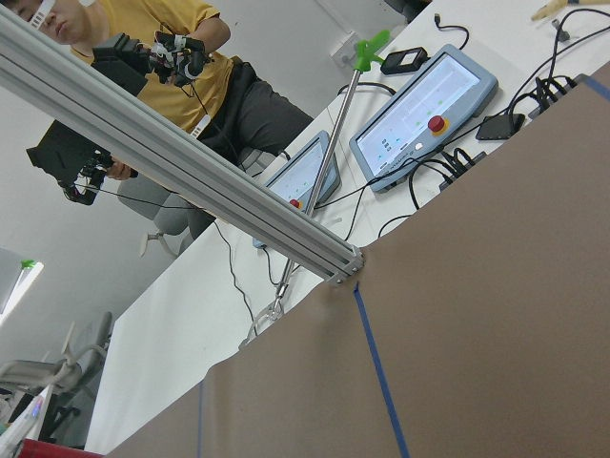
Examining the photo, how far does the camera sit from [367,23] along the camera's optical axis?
7.556ft

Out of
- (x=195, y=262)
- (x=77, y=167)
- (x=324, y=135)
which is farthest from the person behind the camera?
(x=195, y=262)

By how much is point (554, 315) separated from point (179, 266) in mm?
1283

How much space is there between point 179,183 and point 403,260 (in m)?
0.317

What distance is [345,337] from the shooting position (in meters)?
0.628

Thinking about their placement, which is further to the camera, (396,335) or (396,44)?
(396,44)

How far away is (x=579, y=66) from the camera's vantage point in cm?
68.5

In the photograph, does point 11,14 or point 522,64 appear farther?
point 522,64

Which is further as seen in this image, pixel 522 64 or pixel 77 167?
pixel 77 167

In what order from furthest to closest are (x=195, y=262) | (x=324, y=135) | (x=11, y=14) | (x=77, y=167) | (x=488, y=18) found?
(x=195, y=262) → (x=77, y=167) → (x=324, y=135) → (x=488, y=18) → (x=11, y=14)

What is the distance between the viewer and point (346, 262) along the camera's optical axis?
65.9cm

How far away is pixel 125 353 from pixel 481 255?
1.350m

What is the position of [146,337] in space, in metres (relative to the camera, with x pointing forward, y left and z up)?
(1.435, 0.520, -0.357)

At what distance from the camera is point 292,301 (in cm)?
93.9

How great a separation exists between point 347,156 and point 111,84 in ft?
2.197

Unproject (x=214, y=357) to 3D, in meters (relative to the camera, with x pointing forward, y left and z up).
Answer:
(1.067, 0.221, -0.314)

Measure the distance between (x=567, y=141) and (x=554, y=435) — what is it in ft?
1.061

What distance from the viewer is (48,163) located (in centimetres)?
117.7

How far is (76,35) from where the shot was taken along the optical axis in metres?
1.294

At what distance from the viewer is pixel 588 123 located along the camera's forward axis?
0.506 m

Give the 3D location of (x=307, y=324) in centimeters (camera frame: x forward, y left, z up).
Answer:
(70.1, -0.2, -15.5)

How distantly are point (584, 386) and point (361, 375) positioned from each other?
0.261 m

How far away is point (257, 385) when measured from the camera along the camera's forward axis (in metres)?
0.723
